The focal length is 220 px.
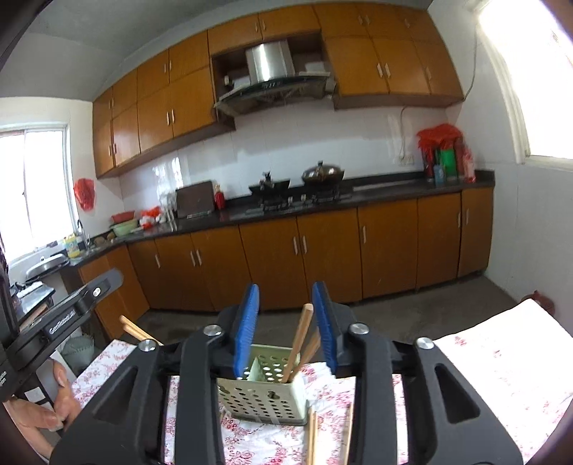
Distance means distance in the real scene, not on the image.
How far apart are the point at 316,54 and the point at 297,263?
1.85 metres

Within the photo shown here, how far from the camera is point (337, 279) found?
4.739 feet

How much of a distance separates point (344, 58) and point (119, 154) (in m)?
2.16

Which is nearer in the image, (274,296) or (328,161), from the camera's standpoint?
(274,296)

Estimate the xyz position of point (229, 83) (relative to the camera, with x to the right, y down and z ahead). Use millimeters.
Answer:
(-506, -1335, 1603)

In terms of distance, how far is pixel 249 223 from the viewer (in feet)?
4.61

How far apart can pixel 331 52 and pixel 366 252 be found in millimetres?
1474

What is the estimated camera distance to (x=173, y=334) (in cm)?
145.1

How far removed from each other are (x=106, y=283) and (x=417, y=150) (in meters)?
2.15

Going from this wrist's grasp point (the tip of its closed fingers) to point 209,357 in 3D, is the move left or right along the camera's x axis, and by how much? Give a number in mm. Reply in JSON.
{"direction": "left", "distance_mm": 28}

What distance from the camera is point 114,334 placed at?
1261 millimetres

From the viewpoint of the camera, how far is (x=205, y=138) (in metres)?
1.84

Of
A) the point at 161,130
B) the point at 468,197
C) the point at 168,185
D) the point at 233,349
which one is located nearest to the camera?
the point at 233,349

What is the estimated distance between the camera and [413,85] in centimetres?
118.2

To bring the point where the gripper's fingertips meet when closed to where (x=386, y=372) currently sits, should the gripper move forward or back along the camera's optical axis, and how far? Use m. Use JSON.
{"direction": "back", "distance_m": 0.074}

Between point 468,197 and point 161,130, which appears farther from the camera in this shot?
point 161,130

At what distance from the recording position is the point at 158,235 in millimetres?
1531

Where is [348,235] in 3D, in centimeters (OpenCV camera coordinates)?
(38.9, 2.0, 135.0)

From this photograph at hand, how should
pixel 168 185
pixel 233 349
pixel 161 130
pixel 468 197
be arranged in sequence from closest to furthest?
pixel 233 349, pixel 468 197, pixel 161 130, pixel 168 185

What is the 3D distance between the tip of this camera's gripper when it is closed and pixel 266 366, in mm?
221

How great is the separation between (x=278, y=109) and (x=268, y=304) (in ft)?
5.29

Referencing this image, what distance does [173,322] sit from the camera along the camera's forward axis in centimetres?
162.3

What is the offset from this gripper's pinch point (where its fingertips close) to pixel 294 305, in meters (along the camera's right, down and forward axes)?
(0.060, 0.494, 1.412)

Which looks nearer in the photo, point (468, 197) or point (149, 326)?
point (468, 197)

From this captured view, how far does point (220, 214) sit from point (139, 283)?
1.05m

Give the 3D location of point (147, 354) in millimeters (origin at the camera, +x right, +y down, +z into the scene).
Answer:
(-52, 46, 61)

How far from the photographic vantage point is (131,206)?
217.5cm
